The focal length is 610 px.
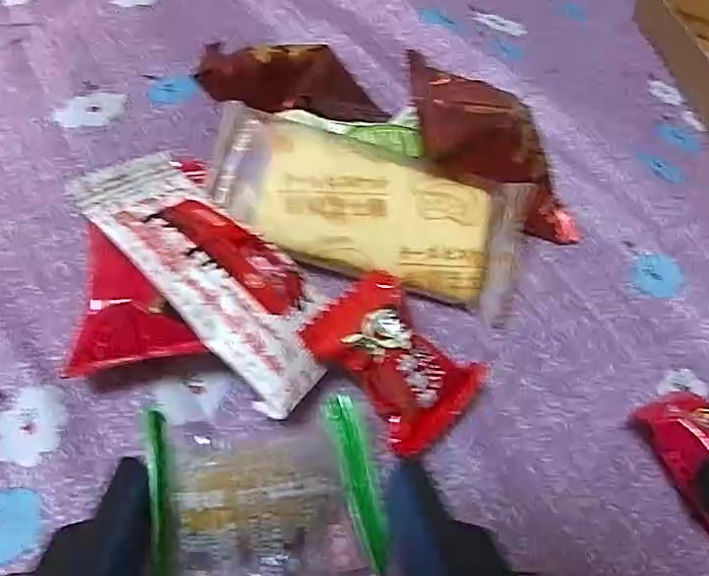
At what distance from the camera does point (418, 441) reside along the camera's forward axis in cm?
13.6

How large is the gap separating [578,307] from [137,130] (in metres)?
0.157

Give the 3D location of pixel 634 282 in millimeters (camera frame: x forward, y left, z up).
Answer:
(193, -97, 3)

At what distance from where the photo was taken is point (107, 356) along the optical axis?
0.422ft

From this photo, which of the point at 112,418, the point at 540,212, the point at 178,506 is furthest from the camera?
the point at 540,212

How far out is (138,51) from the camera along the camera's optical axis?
0.229 meters

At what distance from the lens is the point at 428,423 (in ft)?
0.448

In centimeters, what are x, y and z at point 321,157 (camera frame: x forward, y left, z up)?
(16.8, 0.9, 3.7)

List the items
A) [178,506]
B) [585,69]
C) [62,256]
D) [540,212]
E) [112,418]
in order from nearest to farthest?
[178,506], [112,418], [62,256], [540,212], [585,69]

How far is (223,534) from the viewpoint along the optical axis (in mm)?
102

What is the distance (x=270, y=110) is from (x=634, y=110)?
0.195m

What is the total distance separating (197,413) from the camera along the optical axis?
0.135m

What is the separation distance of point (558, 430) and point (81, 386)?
4.79 inches

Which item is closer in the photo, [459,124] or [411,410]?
[411,410]

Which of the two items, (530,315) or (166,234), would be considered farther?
(530,315)

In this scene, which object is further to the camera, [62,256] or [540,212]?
[540,212]

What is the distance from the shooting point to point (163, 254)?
0.427ft

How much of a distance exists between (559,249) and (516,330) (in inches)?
1.68

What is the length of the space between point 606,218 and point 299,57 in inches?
4.88

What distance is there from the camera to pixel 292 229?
0.162m

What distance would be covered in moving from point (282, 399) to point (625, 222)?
0.153m

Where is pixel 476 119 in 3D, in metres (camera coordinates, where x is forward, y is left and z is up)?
(0.175, -0.037, 0.050)

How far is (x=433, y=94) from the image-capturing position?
180mm
